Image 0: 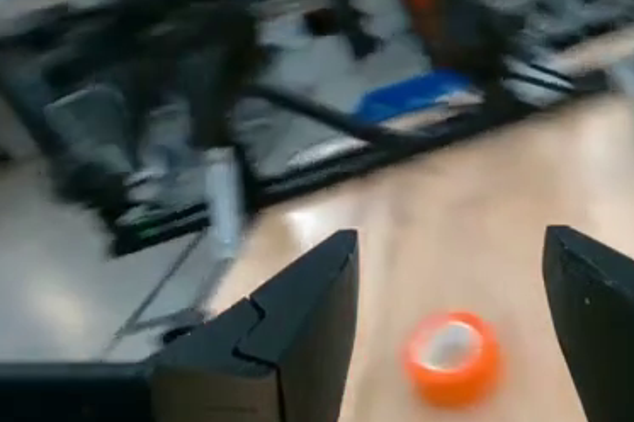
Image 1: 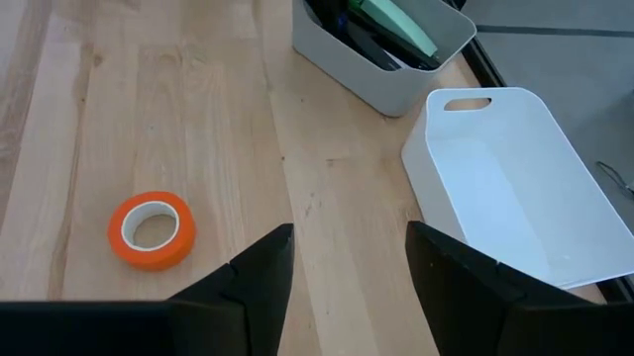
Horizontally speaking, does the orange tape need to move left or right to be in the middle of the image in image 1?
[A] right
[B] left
[A] right
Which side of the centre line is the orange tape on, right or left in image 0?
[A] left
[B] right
[B] right
